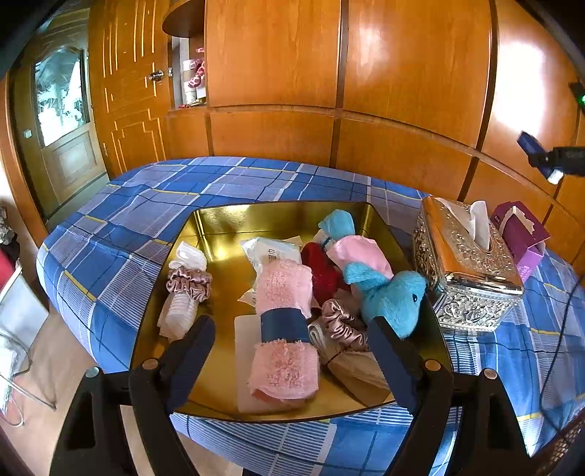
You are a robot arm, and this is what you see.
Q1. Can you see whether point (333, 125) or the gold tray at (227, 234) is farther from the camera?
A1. point (333, 125)

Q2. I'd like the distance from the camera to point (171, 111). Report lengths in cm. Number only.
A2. 60.0

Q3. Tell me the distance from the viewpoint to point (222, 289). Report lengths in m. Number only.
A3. 0.268

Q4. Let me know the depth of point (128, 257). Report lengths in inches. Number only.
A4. 11.7

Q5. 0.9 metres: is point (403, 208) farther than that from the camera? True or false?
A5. false

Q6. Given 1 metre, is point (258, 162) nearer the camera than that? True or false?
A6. true

